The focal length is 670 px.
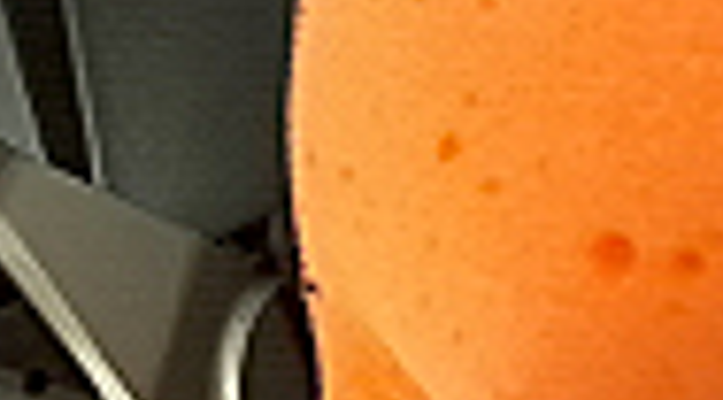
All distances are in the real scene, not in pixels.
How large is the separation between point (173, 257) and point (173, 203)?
17.5 centimetres

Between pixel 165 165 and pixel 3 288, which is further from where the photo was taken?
pixel 165 165

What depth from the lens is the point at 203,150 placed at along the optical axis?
400 mm

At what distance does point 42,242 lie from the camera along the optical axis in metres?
0.239

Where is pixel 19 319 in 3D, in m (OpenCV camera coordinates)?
(-0.114, 0.040, 0.241)

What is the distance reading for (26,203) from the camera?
0.794 ft

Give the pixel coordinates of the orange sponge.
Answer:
[680, 150]

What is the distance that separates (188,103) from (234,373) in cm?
20.0

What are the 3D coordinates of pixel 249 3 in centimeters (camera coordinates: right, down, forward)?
(-5.9, -10.6, 37.0)

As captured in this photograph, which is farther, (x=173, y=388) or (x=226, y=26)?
(x=226, y=26)

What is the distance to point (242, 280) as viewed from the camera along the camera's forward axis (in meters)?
0.270

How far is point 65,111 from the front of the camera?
44.6 centimetres

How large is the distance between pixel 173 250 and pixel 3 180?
0.193 ft

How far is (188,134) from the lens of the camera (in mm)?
407

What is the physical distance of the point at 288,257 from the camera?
288 mm

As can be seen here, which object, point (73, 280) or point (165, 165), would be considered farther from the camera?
point (165, 165)

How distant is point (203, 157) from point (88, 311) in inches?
6.96

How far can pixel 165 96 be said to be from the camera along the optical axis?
1.359ft
